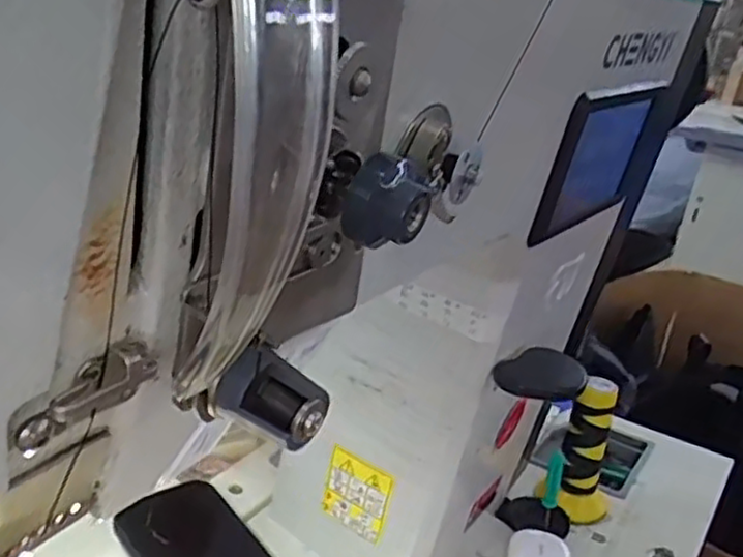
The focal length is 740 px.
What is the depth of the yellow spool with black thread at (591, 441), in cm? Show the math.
Edges: (594, 376), (581, 525)
True span ≈ 12.7 cm
Apparent span = sqrt((594 - 581)^2 + (525 - 376)^2) = 150 px
Depth = focal length * true span / apparent span = 740 * 12.7 / 150 = 62.7 cm
